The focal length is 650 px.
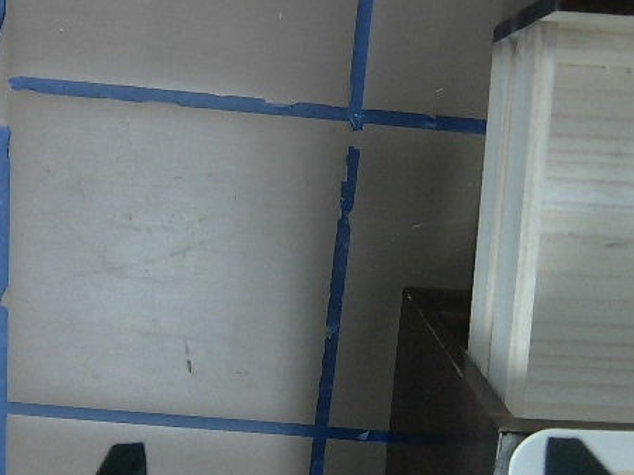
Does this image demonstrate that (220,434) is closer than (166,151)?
No

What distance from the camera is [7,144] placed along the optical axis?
17.27 inches

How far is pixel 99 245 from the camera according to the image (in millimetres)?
457

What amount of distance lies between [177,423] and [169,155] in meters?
0.20

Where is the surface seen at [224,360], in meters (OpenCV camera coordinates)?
(-0.069, 0.091, 0.481)

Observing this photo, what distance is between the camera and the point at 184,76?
0.43 m

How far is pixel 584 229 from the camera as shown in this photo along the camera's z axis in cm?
34.9

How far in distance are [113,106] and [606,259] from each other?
0.32 metres

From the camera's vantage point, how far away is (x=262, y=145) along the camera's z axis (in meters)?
0.45

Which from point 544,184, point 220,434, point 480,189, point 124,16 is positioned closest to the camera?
point 544,184

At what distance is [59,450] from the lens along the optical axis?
1.606 ft

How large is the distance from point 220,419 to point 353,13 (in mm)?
309

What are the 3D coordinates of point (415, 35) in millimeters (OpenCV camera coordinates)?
(66, -136, 437)

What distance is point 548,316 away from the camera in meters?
0.35

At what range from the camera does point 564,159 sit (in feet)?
1.13

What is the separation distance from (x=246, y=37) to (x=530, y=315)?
0.25 metres

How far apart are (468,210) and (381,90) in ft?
0.34

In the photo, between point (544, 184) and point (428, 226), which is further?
point (428, 226)

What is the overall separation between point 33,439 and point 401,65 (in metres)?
0.39

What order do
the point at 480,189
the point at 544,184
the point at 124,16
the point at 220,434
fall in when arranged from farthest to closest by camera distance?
the point at 220,434 > the point at 480,189 > the point at 124,16 > the point at 544,184

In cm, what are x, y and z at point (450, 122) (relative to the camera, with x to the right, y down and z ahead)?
(9.2, -7.9, 45.2)

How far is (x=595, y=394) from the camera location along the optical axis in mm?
361
